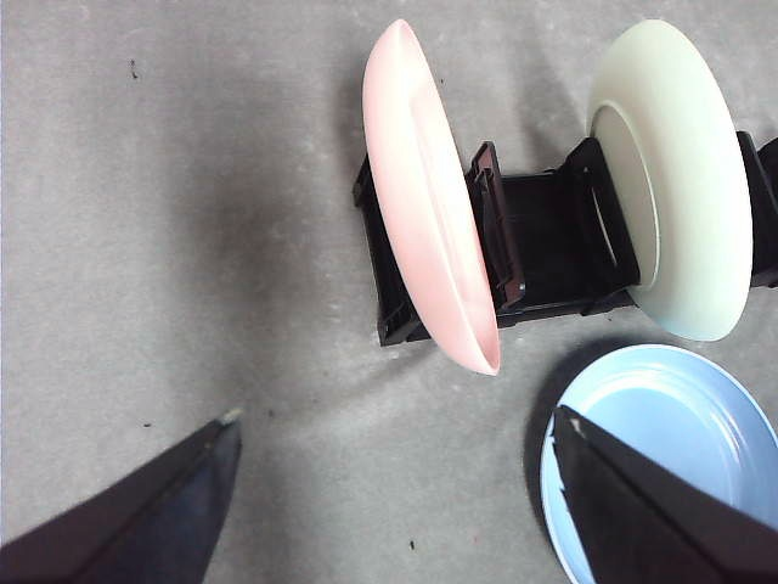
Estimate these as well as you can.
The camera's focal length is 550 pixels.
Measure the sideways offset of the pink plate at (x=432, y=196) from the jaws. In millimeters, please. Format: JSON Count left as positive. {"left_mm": -13}
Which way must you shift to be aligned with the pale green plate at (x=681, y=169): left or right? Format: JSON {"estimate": "right"}
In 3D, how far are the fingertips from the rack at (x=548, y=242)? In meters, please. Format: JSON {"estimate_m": 0.330}
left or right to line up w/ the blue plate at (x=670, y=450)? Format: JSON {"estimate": "right"}
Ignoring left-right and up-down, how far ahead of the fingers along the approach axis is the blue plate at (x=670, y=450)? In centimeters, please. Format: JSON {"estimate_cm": 23.9}
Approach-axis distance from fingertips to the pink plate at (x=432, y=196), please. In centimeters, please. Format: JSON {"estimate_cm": 12.9}
